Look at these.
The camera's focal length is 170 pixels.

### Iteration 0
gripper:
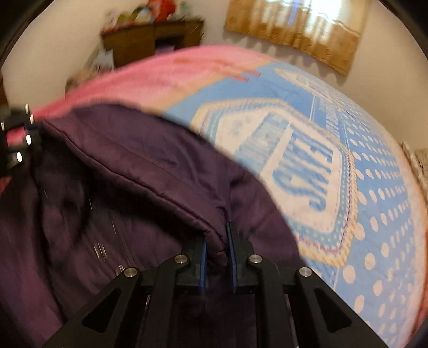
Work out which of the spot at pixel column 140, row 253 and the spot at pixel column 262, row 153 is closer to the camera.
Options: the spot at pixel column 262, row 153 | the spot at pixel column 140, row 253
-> the spot at pixel column 140, row 253
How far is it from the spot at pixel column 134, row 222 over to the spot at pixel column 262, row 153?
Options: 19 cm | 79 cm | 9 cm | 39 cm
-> 19 cm
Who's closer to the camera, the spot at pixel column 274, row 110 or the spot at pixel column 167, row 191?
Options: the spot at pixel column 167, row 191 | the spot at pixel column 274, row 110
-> the spot at pixel column 167, row 191

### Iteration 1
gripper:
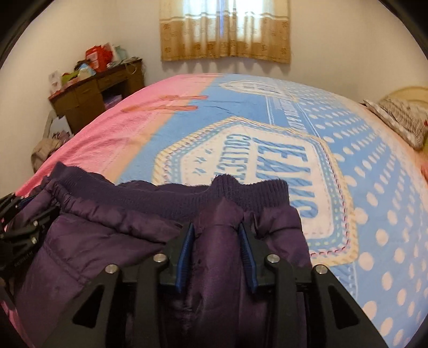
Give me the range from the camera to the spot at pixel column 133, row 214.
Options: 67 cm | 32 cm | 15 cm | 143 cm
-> 15 cm
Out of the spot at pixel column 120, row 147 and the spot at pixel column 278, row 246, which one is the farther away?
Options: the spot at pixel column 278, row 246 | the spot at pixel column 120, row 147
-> the spot at pixel column 120, row 147
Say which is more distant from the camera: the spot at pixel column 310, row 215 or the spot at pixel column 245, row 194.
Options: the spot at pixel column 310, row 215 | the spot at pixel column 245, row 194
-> the spot at pixel column 310, row 215
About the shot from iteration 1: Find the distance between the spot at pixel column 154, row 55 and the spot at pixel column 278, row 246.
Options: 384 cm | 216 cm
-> 216 cm
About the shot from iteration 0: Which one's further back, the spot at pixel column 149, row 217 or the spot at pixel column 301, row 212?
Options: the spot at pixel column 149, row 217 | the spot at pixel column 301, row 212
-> the spot at pixel column 301, row 212
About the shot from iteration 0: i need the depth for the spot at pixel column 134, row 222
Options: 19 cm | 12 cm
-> 12 cm
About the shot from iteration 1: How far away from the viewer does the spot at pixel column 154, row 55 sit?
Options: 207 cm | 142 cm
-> 142 cm
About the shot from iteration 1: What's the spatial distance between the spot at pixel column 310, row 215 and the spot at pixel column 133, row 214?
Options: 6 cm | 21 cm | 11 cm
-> 21 cm
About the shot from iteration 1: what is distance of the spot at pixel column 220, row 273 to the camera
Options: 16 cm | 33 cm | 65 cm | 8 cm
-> 8 cm
